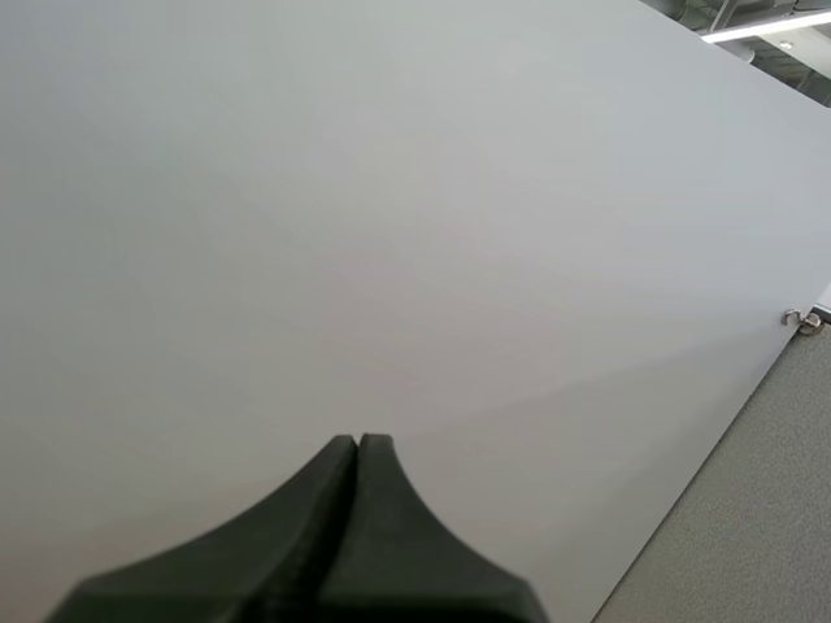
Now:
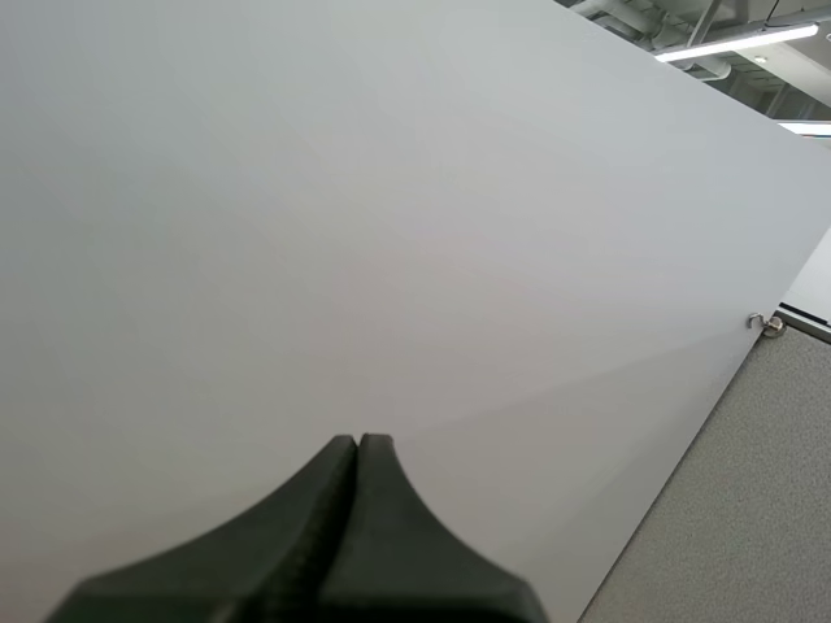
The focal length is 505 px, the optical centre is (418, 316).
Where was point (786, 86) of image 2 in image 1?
[811, 72]
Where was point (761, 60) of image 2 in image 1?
[786, 45]
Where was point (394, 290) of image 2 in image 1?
[418, 279]
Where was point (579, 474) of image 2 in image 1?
[602, 471]
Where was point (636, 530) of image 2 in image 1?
[657, 528]
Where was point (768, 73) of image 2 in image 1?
[792, 59]
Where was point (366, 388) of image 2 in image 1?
[387, 380]
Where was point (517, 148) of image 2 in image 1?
[551, 132]
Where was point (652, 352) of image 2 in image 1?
[682, 348]
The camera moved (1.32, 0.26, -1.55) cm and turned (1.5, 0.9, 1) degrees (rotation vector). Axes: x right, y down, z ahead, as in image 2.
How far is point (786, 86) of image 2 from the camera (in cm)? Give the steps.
Same point in image 1: (811, 72)
Lens distortion: small
Corrected for the turn = (811, 72) rotated by (-1.5, -0.9, -1) degrees = (790, 84)
Parallax in x = 790 - 786 = 4 px, too small to triangulate
Depth ≈ 372.3 cm
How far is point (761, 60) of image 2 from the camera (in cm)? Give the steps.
Same point in image 1: (786, 45)
Lens distortion: small
Corrected for the turn = (786, 45) rotated by (-1.5, -0.9, -1) degrees = (765, 59)
Parallax in x = 765 - 761 = 4 px, too small to triangulate
Depth ≈ 344.5 cm
